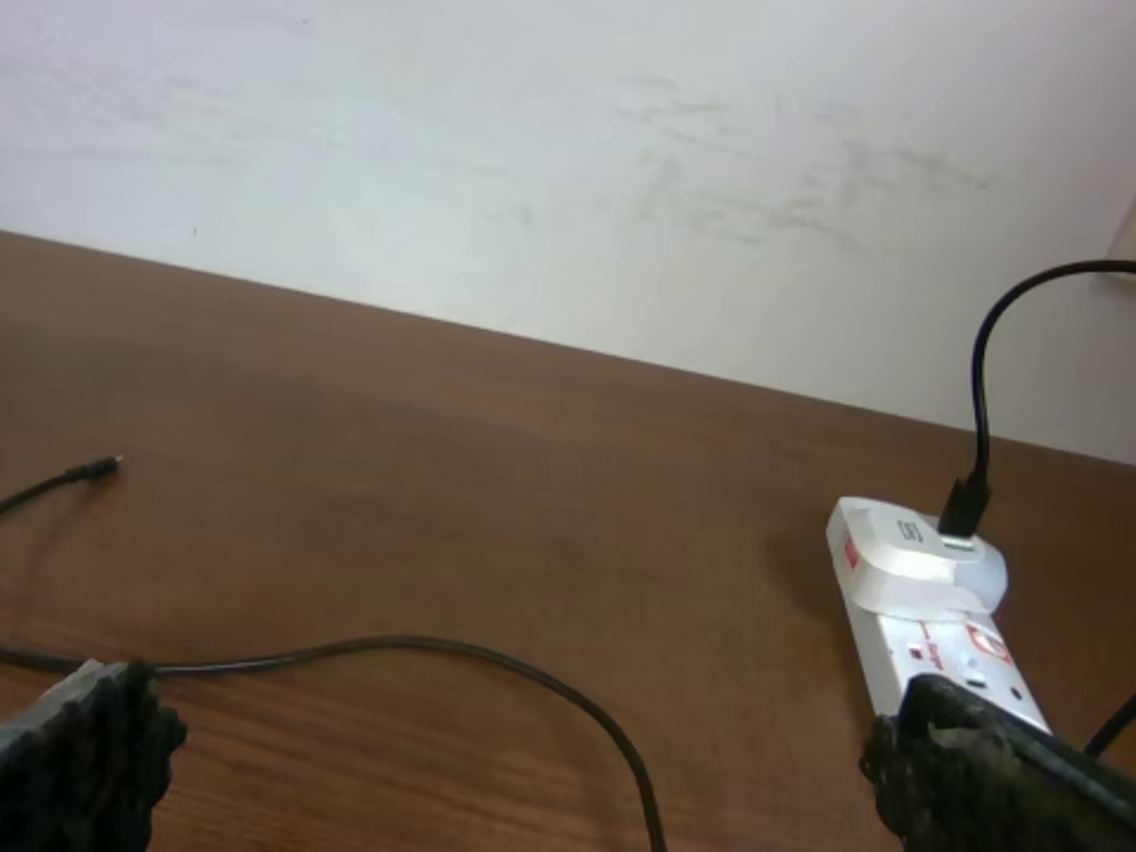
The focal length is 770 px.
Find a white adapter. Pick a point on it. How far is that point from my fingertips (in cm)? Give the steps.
Where the fingertips would meet: pixel (531, 705), depth ≈ 9.5 cm
White adapter: pixel (921, 578), depth ≈ 34.0 cm
Forward = object depth - fingertip depth = 34.0 - 9.5 = 24.5 cm
Right of the fingertips ≈ 17.3 cm
Down from the fingertips ≈ 3.4 cm
Straight-line distance = sqrt(forward^2 + right^2 + down^2) = sqrt(24.5^2 + 17.3^2 + 3.4^2) = 30.2 cm
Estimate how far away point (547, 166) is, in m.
0.570
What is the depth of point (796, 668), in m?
0.351
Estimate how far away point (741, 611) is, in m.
0.380
